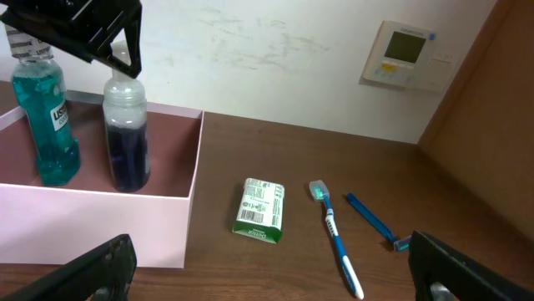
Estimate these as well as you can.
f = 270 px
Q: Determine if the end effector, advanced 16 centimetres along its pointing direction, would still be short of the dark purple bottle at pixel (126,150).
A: yes
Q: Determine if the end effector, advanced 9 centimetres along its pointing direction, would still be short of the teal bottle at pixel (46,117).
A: yes
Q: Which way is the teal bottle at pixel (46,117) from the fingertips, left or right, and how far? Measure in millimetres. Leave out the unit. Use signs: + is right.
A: -229
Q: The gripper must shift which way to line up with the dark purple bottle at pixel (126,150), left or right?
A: left
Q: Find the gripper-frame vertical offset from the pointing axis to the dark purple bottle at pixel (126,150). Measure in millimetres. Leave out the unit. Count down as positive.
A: 60
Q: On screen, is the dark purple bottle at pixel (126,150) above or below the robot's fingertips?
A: above
